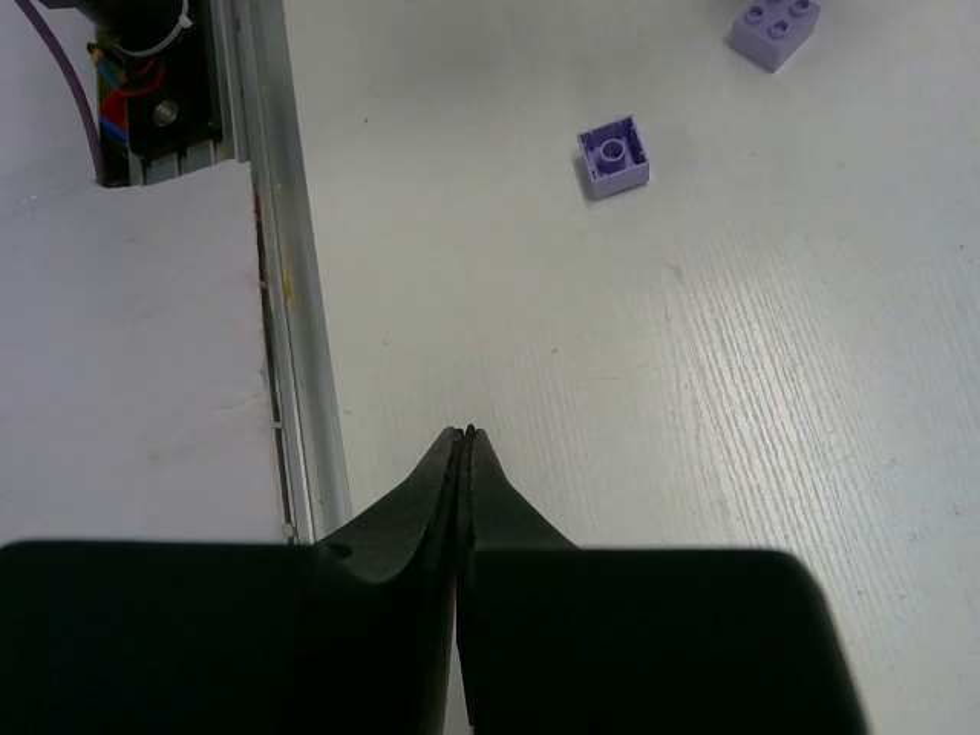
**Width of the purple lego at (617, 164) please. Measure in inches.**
1.3in

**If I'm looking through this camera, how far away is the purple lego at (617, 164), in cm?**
32.7cm

